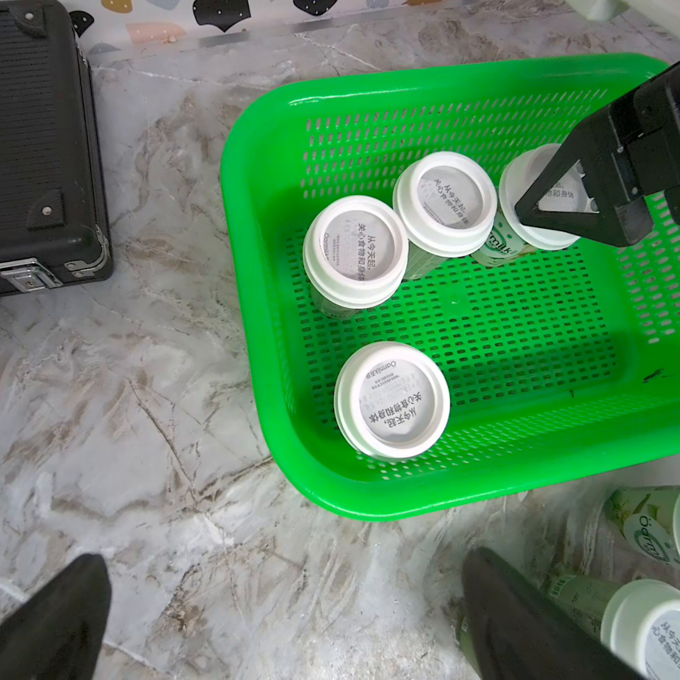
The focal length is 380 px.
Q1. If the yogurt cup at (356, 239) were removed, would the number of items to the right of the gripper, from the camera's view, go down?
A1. Yes.

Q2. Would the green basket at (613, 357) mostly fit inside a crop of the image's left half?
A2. No.

